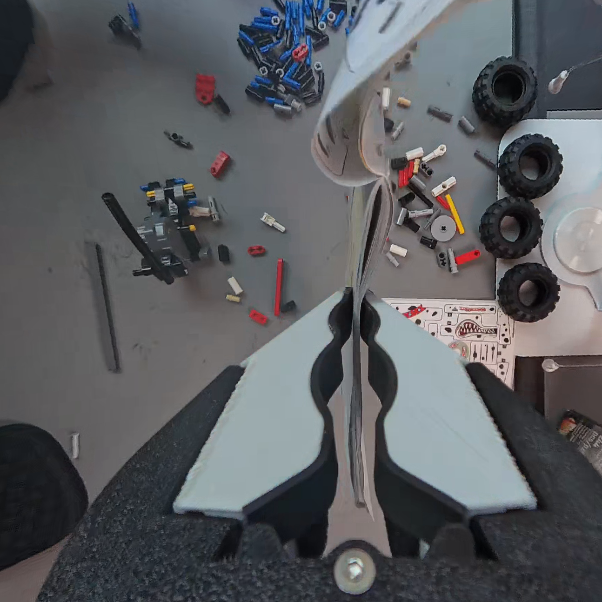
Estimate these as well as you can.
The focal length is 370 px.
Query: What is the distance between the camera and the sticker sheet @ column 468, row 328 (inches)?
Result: ~13.7 in
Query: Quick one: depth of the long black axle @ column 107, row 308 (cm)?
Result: ~39.1 cm
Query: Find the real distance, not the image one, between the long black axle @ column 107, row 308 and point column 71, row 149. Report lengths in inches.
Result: ~5.8 in
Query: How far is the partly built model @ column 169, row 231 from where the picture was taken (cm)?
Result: ~33.8 cm
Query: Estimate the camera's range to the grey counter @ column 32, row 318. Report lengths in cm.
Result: ~40.0 cm
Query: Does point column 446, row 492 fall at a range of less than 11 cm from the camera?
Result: Yes
